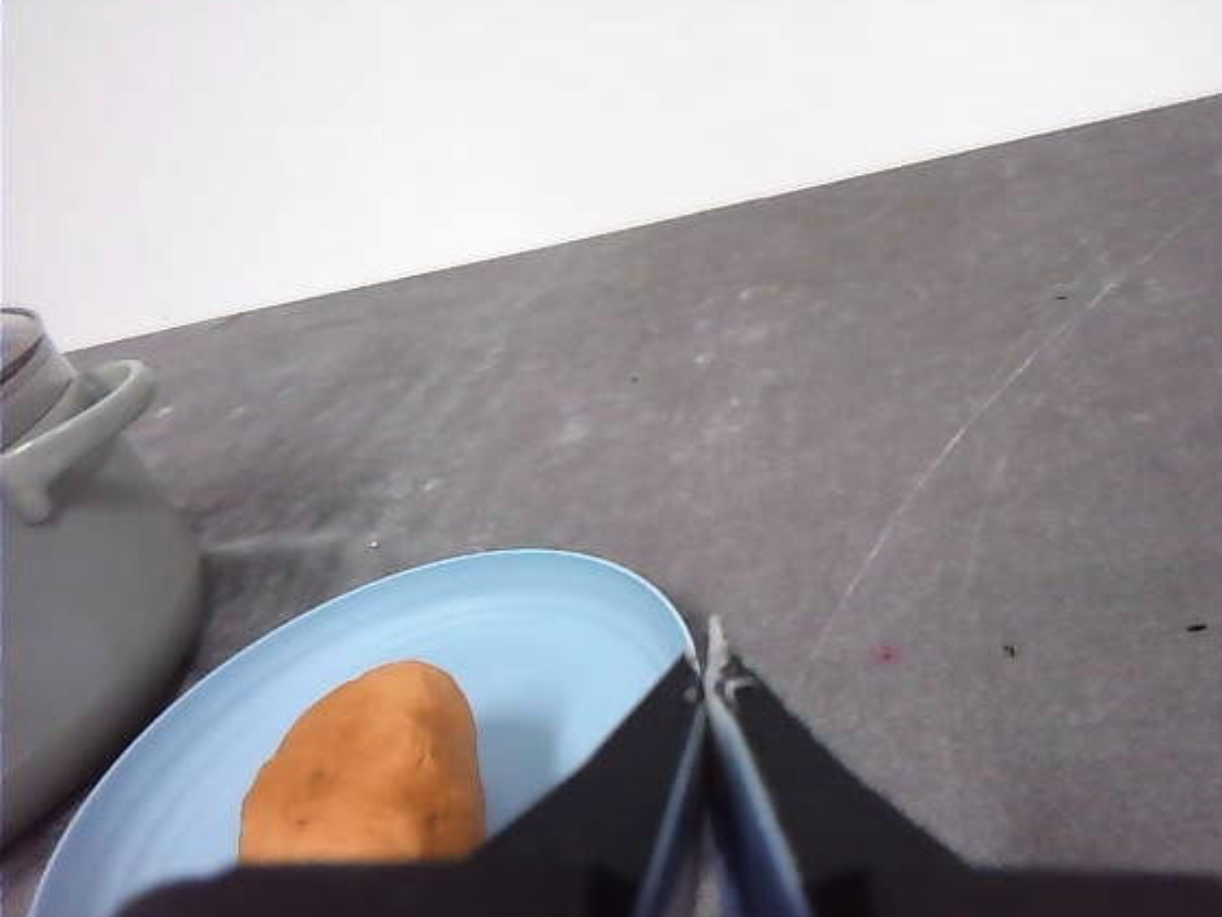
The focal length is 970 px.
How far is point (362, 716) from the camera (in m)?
0.241
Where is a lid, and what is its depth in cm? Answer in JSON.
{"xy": [50, 376], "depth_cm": 32.0}
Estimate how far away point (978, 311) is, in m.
0.454
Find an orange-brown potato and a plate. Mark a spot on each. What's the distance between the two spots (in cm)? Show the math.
Orange-brown potato: at (373, 781), depth: about 21.9 cm
Plate: at (555, 640), depth: about 32.6 cm
Offset across the image: about 2.8 cm
Depth offset = 32.6 - 21.9 = 10.7 cm
Distance = sqrt(offset across the image^2 + depth offset^2) = sqrt(2.8^2 + 10.7^2) = 11.1 cm
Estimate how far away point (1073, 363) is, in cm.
39.1
